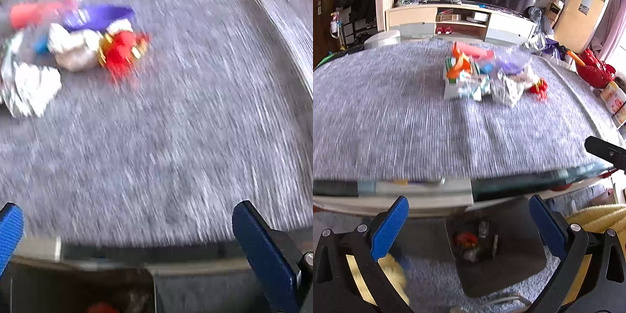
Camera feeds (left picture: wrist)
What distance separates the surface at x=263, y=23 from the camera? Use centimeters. 22.7 centimeters
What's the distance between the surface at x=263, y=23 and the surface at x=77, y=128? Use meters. 0.207 meters
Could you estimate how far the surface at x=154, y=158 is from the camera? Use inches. 6.9 inches
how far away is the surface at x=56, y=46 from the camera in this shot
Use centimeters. 18.4 centimeters
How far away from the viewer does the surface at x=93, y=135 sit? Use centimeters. 19.0 centimeters
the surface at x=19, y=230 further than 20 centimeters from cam No
